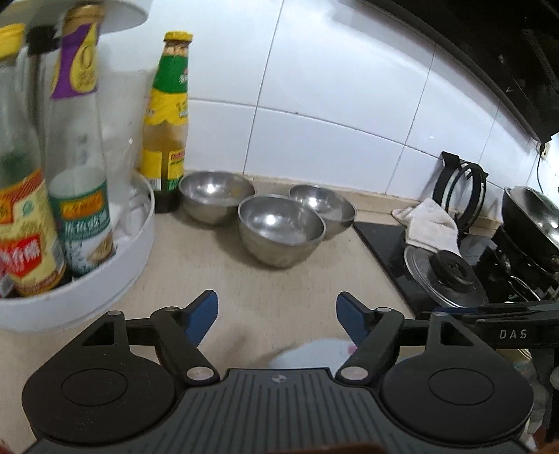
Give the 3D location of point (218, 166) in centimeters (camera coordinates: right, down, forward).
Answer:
(-10.8, -12.2, 44.1)

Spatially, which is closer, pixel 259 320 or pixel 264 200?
pixel 259 320

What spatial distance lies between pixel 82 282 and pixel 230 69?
35.9 cm

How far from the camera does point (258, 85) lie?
373mm

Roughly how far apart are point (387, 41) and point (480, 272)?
0.54 metres

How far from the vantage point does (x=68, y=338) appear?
174mm

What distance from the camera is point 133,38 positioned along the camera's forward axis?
0.27 meters

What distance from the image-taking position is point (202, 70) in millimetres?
335

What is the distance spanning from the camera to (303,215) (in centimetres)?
36.5

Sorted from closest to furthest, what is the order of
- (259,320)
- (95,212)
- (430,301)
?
(95,212) < (259,320) < (430,301)

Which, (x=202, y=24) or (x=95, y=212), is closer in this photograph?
(x=95, y=212)

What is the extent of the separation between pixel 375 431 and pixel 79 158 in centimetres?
23.6

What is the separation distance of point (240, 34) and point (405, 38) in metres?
0.32

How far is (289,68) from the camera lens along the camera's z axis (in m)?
0.36

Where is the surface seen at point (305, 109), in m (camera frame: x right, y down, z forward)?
(0.046, -0.220, 0.416)

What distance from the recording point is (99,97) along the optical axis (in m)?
0.19

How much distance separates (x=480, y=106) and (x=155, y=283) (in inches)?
31.99

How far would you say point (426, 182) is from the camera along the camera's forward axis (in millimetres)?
583

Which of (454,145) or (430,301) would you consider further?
(454,145)

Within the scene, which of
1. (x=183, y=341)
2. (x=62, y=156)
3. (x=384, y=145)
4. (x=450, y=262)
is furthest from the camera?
(x=384, y=145)

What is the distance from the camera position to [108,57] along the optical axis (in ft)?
0.88

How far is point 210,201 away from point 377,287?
11.13 inches

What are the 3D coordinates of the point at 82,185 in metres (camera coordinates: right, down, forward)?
(-0.162, -0.041, 0.166)
